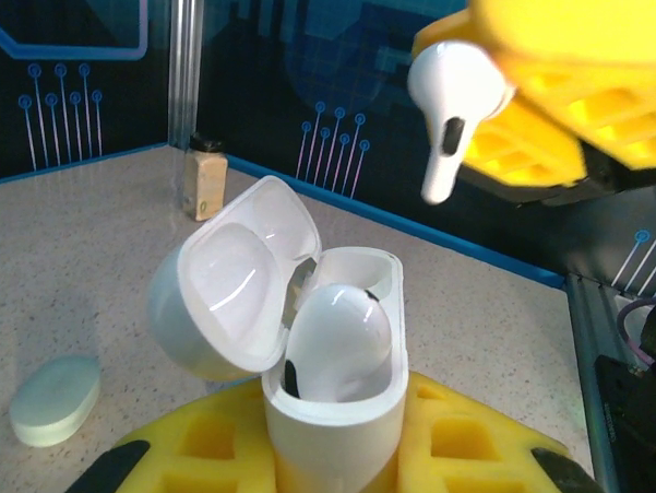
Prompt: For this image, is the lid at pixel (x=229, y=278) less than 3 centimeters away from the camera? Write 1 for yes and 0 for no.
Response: 0

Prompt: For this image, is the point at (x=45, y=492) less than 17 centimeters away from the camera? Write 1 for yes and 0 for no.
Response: 0

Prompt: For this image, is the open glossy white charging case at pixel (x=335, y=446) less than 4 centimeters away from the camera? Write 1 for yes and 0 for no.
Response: 0

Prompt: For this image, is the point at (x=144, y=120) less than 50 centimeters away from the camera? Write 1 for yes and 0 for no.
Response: 0

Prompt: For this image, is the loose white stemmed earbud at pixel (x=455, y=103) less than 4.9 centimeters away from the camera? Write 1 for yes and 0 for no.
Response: 0

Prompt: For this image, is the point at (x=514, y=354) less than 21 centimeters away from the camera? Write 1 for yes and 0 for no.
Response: 0

